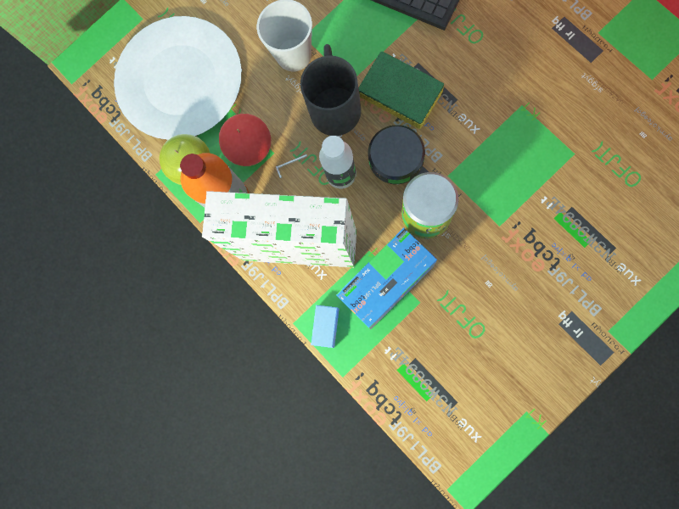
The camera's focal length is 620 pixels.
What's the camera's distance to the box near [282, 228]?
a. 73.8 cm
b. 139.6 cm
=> a
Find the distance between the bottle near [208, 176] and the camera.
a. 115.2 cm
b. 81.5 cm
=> b
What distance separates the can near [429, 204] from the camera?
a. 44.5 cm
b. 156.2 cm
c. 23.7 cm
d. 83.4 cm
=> d
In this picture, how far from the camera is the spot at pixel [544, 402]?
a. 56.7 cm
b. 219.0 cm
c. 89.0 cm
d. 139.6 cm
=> c
